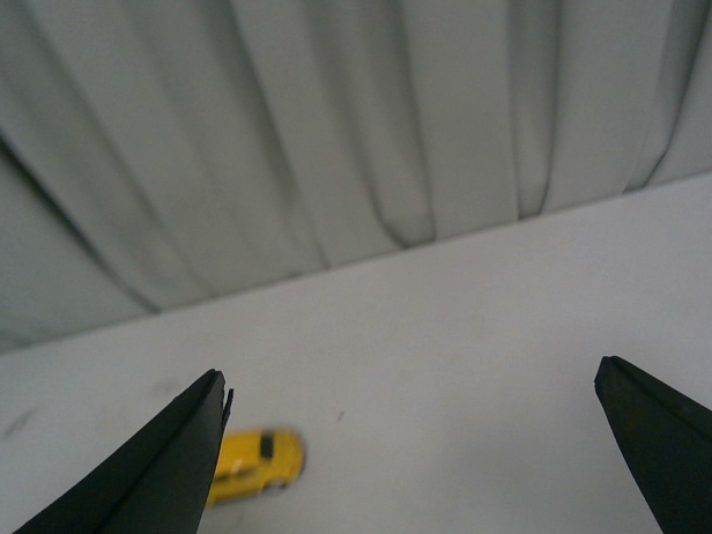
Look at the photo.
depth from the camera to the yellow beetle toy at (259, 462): 34 centimeters
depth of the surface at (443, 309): 46 centimeters
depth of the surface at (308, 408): 41 centimeters
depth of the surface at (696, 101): 43 centimeters
